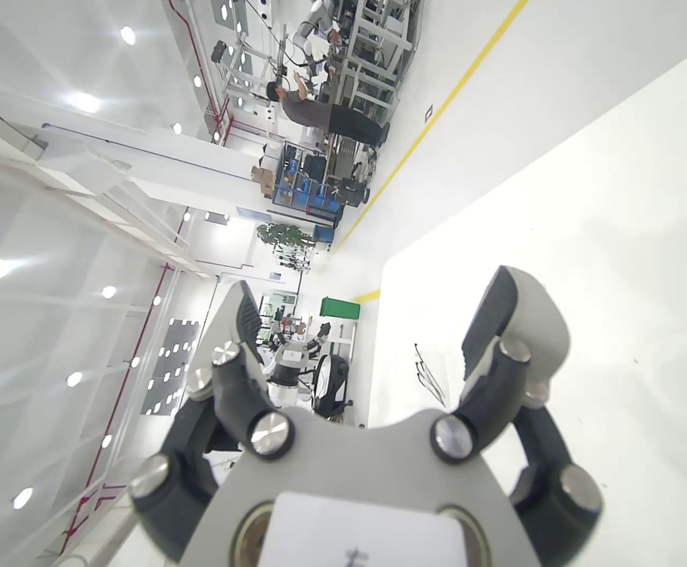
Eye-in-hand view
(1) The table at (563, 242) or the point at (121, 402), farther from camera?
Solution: the point at (121, 402)
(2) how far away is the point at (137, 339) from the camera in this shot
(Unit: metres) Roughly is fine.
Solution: about 4.92 metres
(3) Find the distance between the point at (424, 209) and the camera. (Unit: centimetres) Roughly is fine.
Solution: about 205 centimetres
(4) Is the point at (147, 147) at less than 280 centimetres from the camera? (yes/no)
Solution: no
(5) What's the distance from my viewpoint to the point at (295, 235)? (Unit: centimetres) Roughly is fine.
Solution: about 560 centimetres
